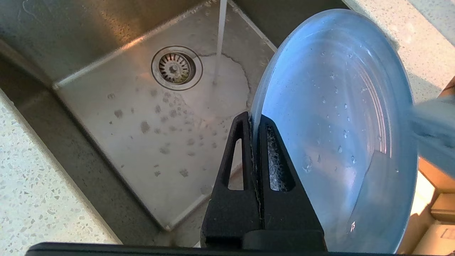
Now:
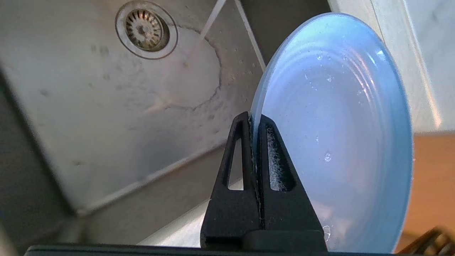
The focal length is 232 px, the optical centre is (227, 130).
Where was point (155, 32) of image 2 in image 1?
[183, 67]
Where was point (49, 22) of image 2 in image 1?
[108, 89]
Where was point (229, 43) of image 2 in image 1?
[247, 53]
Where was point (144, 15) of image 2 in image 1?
[171, 57]
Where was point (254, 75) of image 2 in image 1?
hidden
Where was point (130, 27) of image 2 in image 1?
[163, 70]
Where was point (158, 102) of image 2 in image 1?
[202, 122]
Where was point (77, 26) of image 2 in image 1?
[126, 85]
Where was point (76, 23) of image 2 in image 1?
[126, 82]
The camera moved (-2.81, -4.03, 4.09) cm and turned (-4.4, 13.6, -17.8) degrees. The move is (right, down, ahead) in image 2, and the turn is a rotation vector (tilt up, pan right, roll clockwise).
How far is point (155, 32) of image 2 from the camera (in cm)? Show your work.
Match in image 1: (183, 67)
Lens distortion: small
Without the rotation = (183, 67) rotated by (4.4, -13.6, 17.8) degrees = (148, 22)
Parallax in y = 22 - 32 = -10 px
Pixels from centre = 22 - 130 = -108 px
Depth = (focal length * move down - pixels from centre * move ahead) / parallax = (232 * (-4.03) - (-108) * 4.09) / (-10) = (-934.96 - (-441.72)) / (-10) = -493.24 / (-10) = 49.3 cm
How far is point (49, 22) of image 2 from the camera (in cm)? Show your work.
Match in image 1: (108, 89)
Lens distortion: small
Without the rotation = (108, 89) rotated by (4.4, -13.6, 17.8) degrees = (50, 11)
Parallax in y = 11 - 22 = -11 px
Pixels from centre = 11 - 130 = -119 px
Depth = (focal length * move down - pixels from centre * move ahead) / parallax = (232 * (-4.03) - (-119) * 4.09) / (-11) = (-934.96 - (-486.71)) / (-11) = -448.25 / (-11) = 40.8 cm
